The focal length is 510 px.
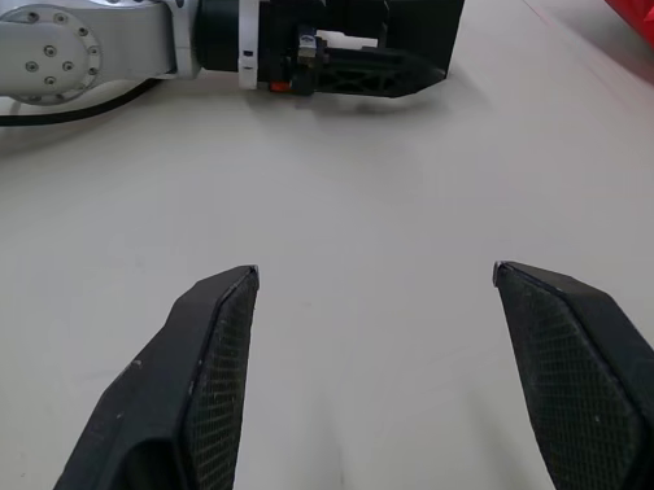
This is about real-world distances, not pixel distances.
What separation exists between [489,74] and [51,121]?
0.269 meters

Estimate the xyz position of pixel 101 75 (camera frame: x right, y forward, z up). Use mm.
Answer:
(-118, 264, 89)

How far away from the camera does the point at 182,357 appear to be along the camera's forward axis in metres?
0.068

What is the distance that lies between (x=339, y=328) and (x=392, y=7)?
6.97 inches

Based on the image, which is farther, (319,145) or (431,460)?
(319,145)

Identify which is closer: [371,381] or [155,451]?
[155,451]

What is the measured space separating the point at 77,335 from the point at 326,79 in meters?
0.176

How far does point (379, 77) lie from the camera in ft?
0.903

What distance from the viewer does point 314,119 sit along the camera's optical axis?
29.6 centimetres

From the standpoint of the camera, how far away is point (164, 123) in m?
0.288

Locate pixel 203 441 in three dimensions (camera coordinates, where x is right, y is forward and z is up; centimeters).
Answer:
(-1.6, 6.6, -2.5)

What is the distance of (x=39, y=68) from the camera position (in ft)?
0.809

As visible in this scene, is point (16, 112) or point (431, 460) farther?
point (16, 112)

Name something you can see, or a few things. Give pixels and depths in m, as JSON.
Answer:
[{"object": "box", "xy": [423, 9], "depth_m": 0.273}]

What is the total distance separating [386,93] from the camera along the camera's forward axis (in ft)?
0.921

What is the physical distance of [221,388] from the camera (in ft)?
0.240

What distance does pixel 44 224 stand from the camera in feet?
0.789
